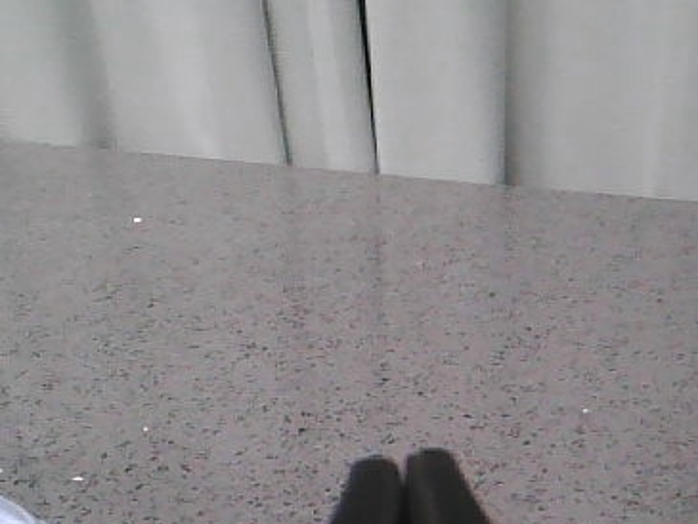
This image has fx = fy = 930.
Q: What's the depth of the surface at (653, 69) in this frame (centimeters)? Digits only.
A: 58.4
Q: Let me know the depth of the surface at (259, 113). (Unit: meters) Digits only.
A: 0.710
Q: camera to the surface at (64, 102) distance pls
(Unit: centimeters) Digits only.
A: 77.9
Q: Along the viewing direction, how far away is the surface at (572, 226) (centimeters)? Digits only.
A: 58.4
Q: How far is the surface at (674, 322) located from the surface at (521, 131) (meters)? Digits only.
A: 0.225
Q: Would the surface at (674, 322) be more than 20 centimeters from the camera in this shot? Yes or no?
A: Yes.
